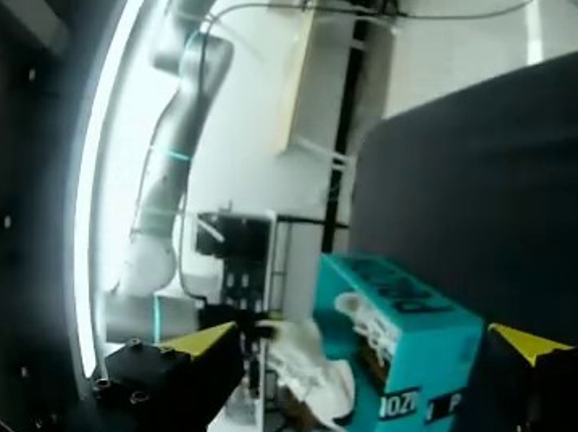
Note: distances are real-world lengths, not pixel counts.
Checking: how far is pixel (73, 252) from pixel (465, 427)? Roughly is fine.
10ft
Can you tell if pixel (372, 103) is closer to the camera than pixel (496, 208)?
No
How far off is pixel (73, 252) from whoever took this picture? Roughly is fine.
8ft
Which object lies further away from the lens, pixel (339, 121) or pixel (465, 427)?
Pixel (339, 121)
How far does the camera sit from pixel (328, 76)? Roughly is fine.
11ft
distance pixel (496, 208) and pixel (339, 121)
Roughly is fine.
10ft
